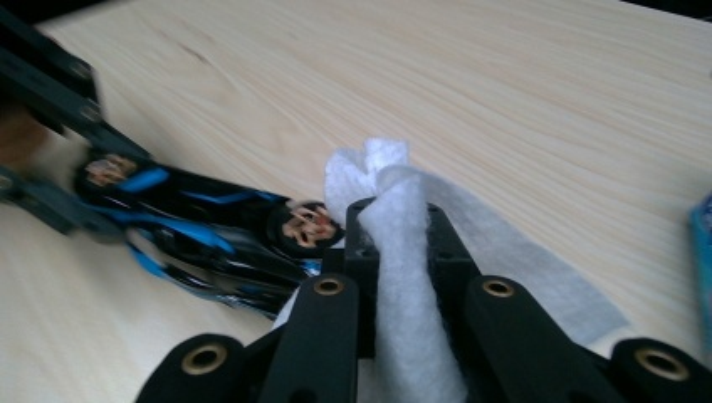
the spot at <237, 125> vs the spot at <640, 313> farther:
the spot at <237, 125>
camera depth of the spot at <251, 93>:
29 centimeters
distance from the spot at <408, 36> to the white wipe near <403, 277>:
31 centimeters
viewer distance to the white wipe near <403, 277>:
8 centimeters
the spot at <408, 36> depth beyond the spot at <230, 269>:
20 centimeters
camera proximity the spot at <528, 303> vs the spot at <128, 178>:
the spot at <528, 303>
